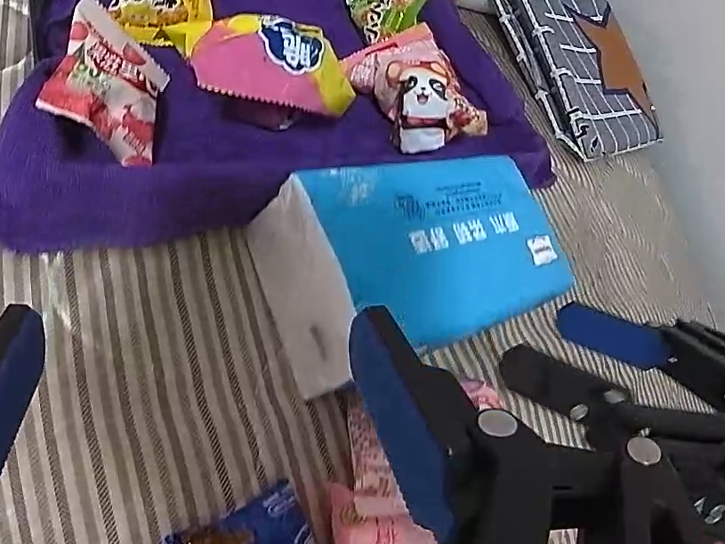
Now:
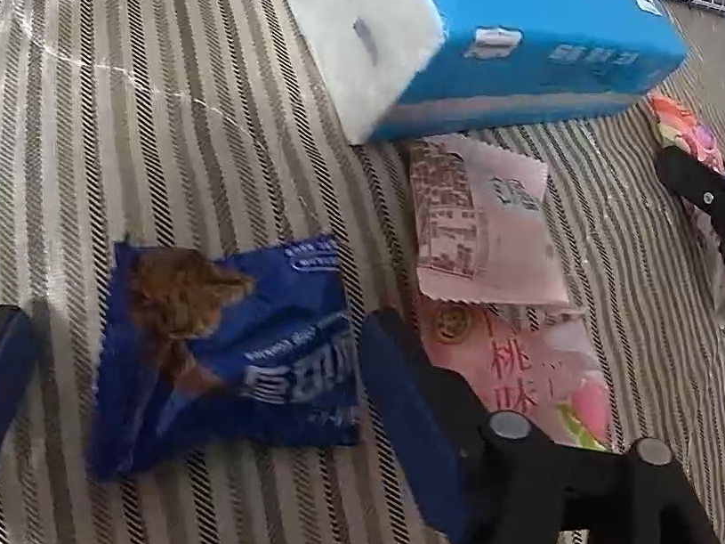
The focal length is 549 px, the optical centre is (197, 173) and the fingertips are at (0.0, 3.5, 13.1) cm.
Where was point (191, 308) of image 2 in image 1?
out of view
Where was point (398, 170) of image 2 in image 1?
[336, 411]
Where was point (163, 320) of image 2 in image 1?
out of view
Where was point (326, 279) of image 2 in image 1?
[292, 511]
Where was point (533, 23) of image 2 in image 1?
[439, 329]
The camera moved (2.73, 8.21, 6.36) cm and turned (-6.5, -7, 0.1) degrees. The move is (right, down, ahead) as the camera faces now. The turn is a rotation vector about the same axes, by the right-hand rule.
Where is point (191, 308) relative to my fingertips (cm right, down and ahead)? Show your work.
Match in image 1: out of view, so can't triangulate
Estimated depth ≈ 11.6 cm
Right of the camera = (x - centre x) * depth / focal length = (191 - 197) * 11.6 / 549 = -0.1 cm
Down from the camera = (y - centre y) * depth / focal length = (308 - 173) * 11.6 / 549 = 2.9 cm
From the fingertips = (right, down, depth) - fingertips = (-0.1, 2.9, 11.6) - (0.0, 3.5, 13.1) = (-0.1, -0.6, -1.5) cm
Would closing now pinch that exact spot? yes
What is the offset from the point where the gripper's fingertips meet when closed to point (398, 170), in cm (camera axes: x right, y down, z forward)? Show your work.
Match in image 1: (336, 411)
Lens distortion: too large to triangulate
Estimated depth ≈ 16.4 cm
Right of the camera ≈ 6.3 cm
Down from the camera ≈ -0.1 cm
From the fingertips = (right, down, depth) - fingertips = (6.3, -0.1, 16.4) - (0.0, 3.5, 13.1) = (6.3, -3.6, 3.3) cm
Would closing now pinch that exact spot? no
